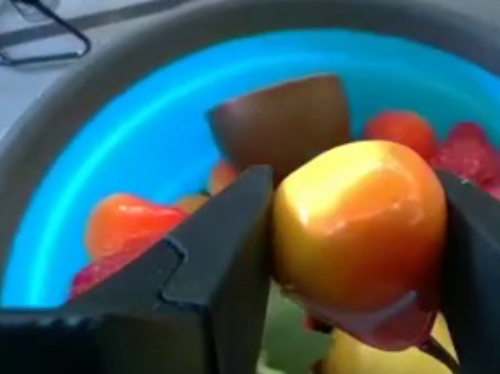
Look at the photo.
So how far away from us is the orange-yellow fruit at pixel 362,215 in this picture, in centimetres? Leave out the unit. 8.3
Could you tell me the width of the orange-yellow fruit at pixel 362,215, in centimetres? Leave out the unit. 2.7
